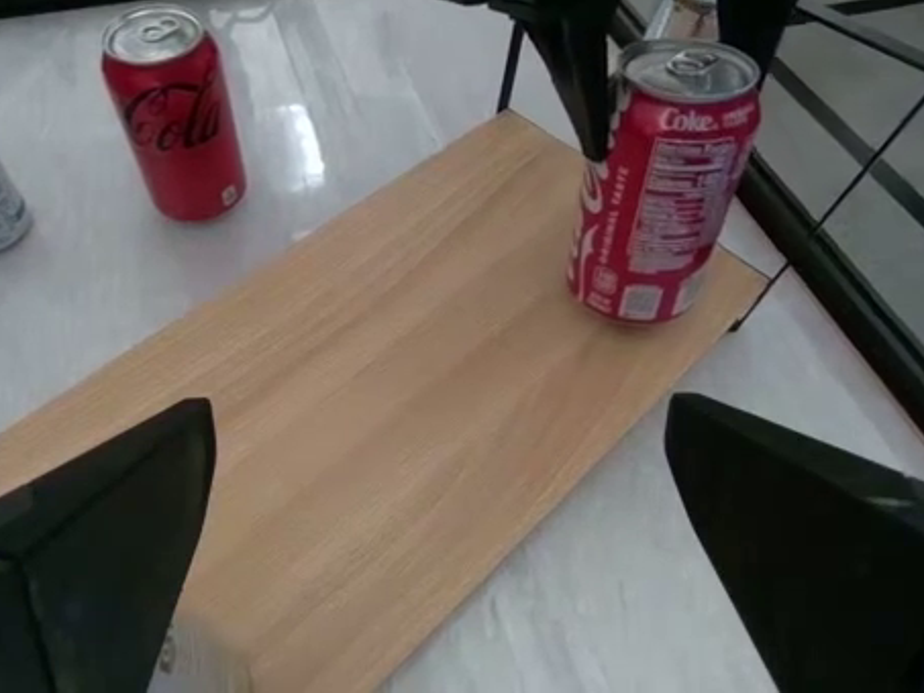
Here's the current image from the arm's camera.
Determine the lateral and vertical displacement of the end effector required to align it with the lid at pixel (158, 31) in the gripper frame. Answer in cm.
13.0 centimetres left, then 8.2 centimetres up
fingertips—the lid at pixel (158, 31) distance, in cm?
about 33.5 centimetres
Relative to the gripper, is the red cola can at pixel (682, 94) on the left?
no
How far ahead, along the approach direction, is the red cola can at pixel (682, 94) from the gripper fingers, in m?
about 0.181 metres
